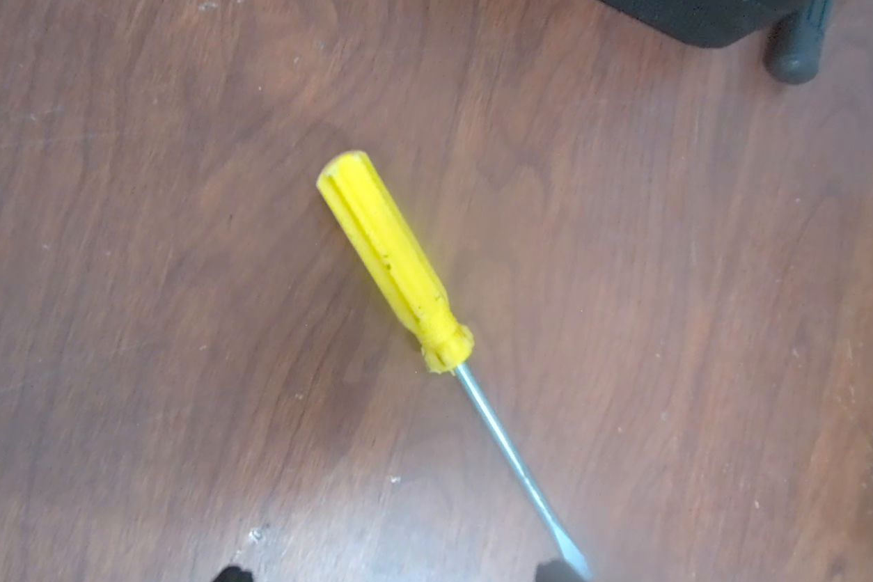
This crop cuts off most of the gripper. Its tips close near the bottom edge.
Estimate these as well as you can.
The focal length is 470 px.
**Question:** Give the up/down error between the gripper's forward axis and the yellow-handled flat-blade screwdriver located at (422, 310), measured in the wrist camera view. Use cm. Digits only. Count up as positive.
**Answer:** 2.3

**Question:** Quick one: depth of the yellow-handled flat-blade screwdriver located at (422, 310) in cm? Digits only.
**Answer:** 14.4

